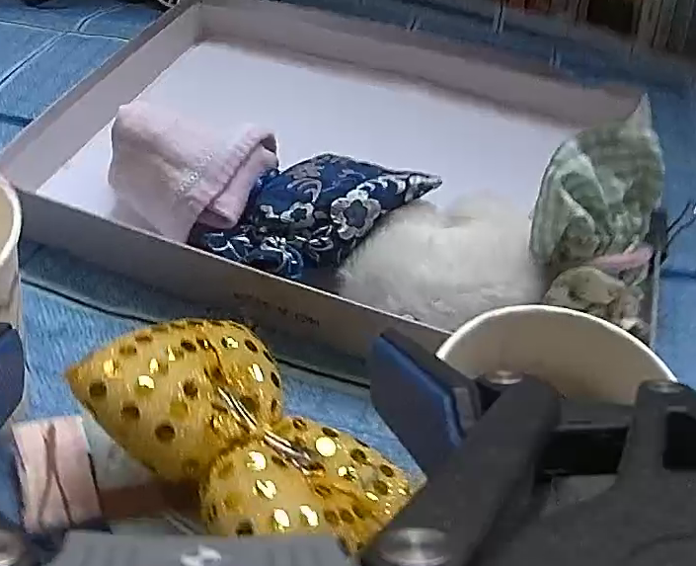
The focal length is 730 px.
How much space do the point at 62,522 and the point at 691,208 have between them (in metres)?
0.355

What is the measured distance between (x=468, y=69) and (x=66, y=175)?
0.249m

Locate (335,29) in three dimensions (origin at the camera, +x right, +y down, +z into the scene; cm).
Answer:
(-0.5, -16.0, 45.1)

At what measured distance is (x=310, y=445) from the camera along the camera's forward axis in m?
0.235

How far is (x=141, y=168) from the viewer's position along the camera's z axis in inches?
12.20

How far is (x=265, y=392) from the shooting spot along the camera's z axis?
0.805 feet

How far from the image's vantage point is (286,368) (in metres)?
0.293

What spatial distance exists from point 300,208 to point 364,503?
132 mm

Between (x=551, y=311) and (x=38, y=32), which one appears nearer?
(x=551, y=311)

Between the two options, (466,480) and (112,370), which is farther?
(112,370)

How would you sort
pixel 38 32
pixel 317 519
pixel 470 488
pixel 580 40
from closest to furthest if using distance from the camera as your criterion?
pixel 470 488
pixel 317 519
pixel 38 32
pixel 580 40

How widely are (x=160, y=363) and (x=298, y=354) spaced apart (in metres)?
0.082

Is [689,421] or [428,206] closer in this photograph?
[689,421]

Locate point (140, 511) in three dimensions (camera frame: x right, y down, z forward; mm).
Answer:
(-66, 78, 232)

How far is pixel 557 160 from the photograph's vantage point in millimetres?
281

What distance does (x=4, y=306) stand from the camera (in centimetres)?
21.5

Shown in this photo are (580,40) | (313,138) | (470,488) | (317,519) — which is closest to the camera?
(470,488)

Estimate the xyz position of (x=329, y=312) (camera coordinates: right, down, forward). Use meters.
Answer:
(-0.007, 0.011, 0.284)

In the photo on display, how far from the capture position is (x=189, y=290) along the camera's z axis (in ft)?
1.002

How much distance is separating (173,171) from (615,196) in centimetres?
18.7

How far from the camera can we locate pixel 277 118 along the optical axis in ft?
1.369

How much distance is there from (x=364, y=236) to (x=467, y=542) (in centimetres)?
24.6

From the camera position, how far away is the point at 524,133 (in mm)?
427
